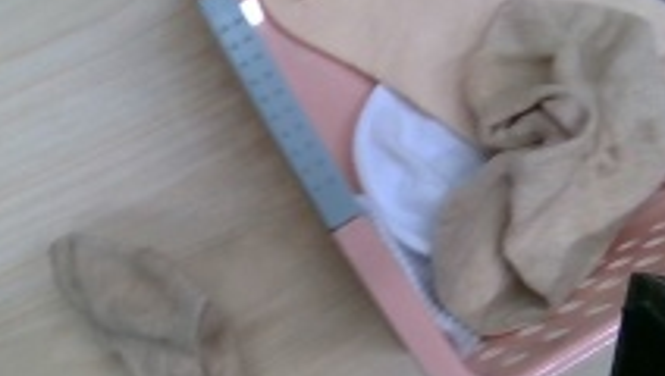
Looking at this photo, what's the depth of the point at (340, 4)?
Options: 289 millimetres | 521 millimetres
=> 289 millimetres
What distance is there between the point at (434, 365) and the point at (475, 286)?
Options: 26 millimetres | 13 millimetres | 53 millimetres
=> 53 millimetres
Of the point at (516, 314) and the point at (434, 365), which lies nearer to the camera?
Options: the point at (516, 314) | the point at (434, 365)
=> the point at (434, 365)
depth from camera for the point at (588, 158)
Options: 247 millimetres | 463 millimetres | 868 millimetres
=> 247 millimetres
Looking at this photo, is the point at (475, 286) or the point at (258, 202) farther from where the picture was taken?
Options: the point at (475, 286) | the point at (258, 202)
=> the point at (258, 202)
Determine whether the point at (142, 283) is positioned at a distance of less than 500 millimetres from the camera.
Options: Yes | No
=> Yes
